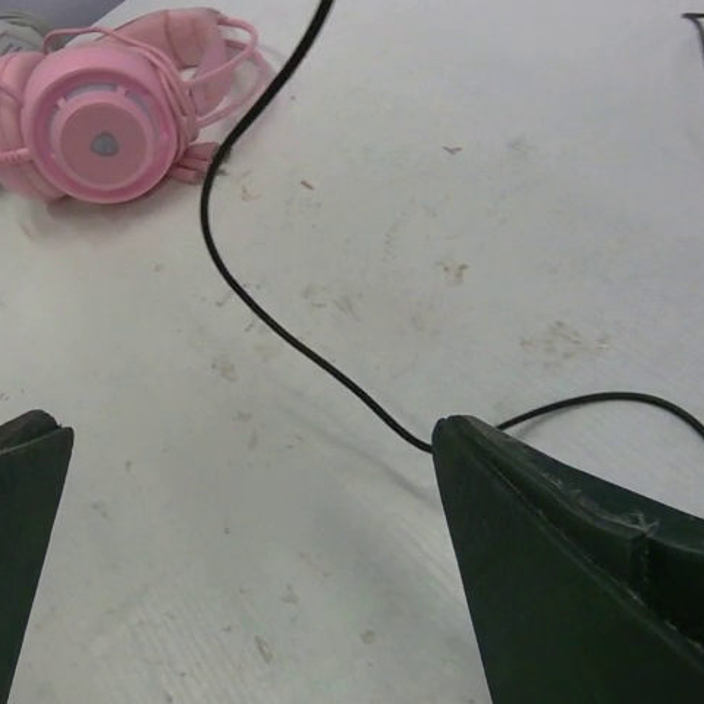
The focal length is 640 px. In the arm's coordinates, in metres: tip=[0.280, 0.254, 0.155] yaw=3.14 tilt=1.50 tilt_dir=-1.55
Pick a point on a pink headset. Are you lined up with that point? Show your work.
Pink headset: at (90, 116)
Going straight down, the gripper lands at: (371, 595)
Gap right in the picture ≈ -0.130 m
Gap up in the picture ≈ 0.279 m
Picture right, in the arm's axes = (cos(yaw), sin(yaw)) = (cos(3.14), sin(3.14)) = (-1.000, 0.002)
Picture up, in the arm's axes = (-sin(yaw), cos(yaw)) = (-0.002, -1.000)
Move = gap right × picture right + gap up × picture up = -0.130 × (-1.000, 0.002) + 0.279 × (-0.002, -1.000) = (0.129, -0.279) m
New position = tip + move = (0.280, 0.254) + (0.129, -0.279) = (0.409, -0.025) m
Distance to move = √(0.129² + (-0.279)²) = 0.307 m
Lined up (within 0.02 m)? 0.307 ≥ 0.02, so no
